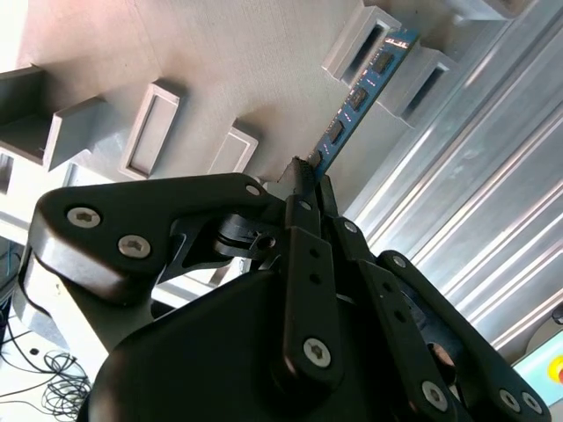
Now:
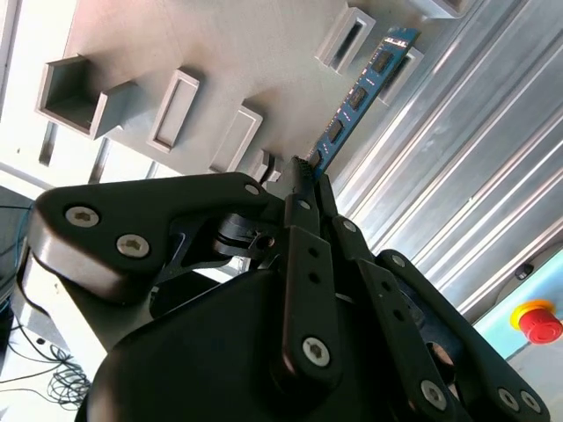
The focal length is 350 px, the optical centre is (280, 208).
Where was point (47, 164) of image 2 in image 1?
[5, 192]
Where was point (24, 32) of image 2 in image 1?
out of view
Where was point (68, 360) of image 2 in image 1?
[62, 371]
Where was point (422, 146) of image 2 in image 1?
[449, 172]
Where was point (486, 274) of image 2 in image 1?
[518, 314]
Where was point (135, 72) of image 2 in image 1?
[102, 86]
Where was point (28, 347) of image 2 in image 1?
[21, 360]
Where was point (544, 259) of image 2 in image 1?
out of view
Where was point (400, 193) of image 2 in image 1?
[421, 226]
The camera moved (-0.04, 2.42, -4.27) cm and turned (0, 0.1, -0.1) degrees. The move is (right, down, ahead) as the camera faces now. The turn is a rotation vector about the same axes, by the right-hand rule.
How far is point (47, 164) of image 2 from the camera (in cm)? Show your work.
Match in image 1: (5, 192)
Lens distortion: small
Corrected for the turn = (5, 192) rotated by (0, -0.1, 0.1) degrees = (4, 191)
Shift in x = 4 - 47 = -43 px
Pixels from centre = 4 - 280 = -276 px
Depth = (focal length * move right - pixels from centre * move ahead) / shift = (350 * (-0.04) - (-276) * (-4.27)) / (-43) = (-14 - 1178.52) / (-43) = -1192.52 / (-43) = 27.7 cm
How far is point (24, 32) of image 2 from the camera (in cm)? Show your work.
Match in image 1: out of view, so can't triangulate
Estimated depth: about 22.8 cm
